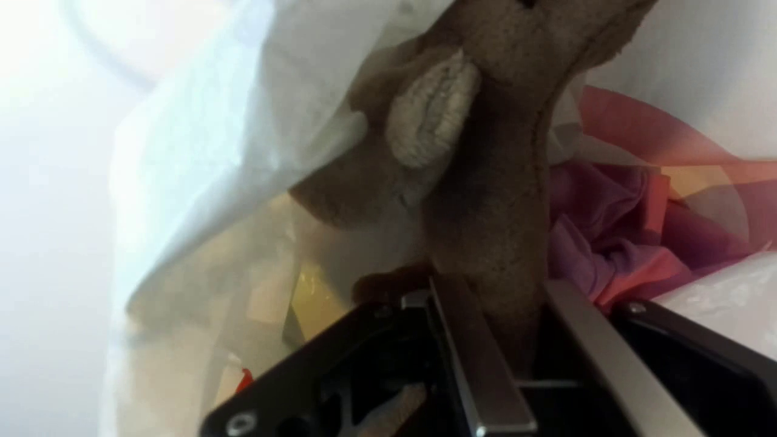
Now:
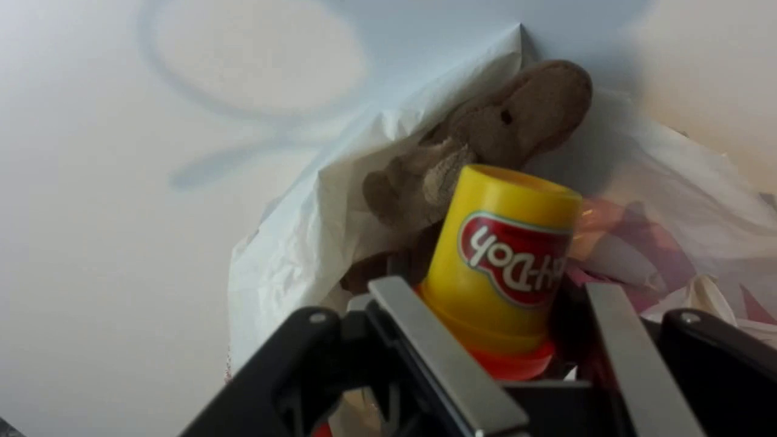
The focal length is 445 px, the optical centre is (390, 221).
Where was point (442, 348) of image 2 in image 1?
on the gripper
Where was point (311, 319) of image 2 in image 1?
on the gripper
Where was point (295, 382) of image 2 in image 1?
on the gripper
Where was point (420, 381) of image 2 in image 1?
on the gripper
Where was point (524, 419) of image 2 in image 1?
on the gripper
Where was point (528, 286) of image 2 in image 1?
moved
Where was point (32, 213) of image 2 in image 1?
out of view
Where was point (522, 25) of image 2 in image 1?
hidden
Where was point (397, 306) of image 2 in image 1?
on the gripper
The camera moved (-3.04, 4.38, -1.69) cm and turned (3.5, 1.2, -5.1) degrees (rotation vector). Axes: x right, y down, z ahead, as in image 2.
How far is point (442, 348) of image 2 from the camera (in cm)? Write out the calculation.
In image 1: it moves with the camera, so can't triangulate
Depth ≈ 9.5 cm
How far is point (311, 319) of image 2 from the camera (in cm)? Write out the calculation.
In image 1: it moves with the camera, so can't triangulate
Depth ≈ 11.2 cm
